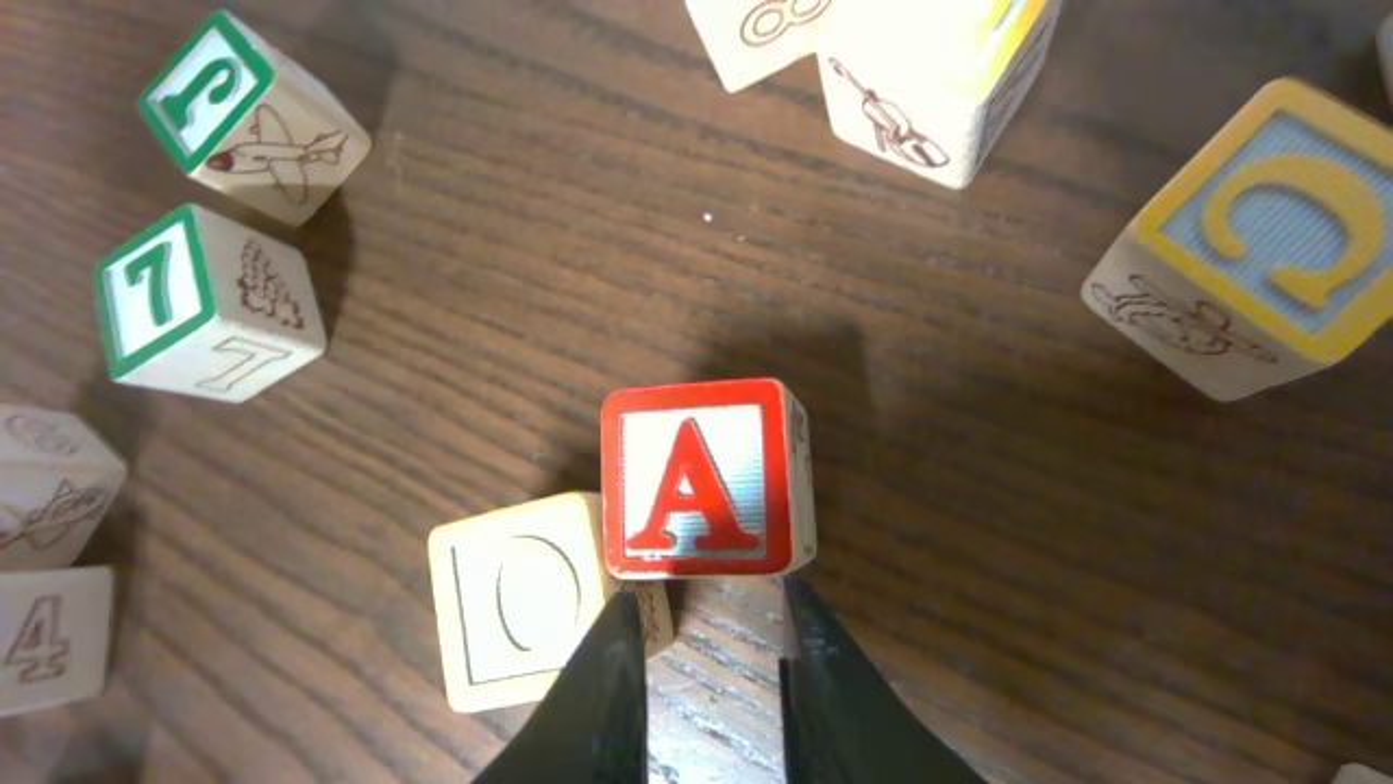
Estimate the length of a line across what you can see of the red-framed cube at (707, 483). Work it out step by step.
Actual size ≈ 2.9 cm
Endpoints: (704, 383), (711, 575)
Apparent size = √((711 − 704)² + (575 − 383)²) = 192 px
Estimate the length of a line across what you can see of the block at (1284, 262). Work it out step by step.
Actual size ≈ 3.0 cm
Endpoints: (1186, 164), (1362, 340)
Apparent size = √((1362 − 1186)² + (340 − 164)²) = 249 px
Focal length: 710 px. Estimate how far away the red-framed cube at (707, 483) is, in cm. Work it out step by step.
Depth = focal length × actual size / apparent size = 710 × 2.9 / 192 = 10.7 cm
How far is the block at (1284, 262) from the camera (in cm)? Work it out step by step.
Depth = focal length × actual size / apparent size = 710 × 3.0 / 249 = 8.6 cm
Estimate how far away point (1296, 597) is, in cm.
10.8
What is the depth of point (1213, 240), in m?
0.093
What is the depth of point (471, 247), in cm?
16.3
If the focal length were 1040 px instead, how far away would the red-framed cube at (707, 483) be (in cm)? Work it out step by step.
Depth = focal length × actual size / apparent size = 1040 × 2.9 / 192 = 15.7 cm
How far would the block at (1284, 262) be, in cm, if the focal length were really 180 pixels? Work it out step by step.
Depth = focal length × actual size / apparent size = 180 × 3.0 / 249 = 2.2 cm
